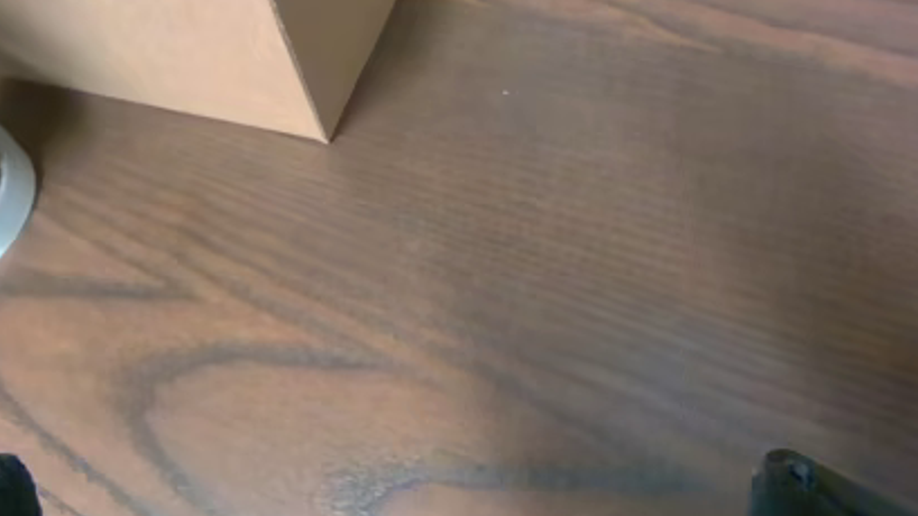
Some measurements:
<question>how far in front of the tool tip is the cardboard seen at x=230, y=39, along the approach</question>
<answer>21.1 centimeters.</answer>
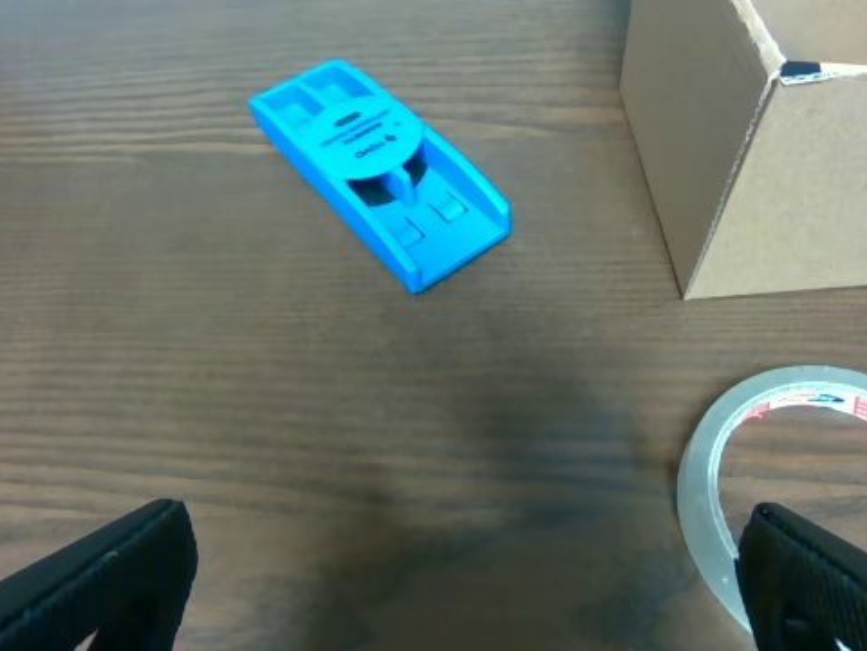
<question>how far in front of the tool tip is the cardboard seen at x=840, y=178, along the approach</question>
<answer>10.7 centimeters.</answer>
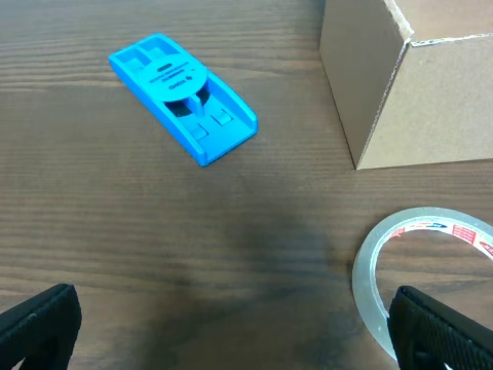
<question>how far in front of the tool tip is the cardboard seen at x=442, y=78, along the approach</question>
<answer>9.9 centimeters.</answer>
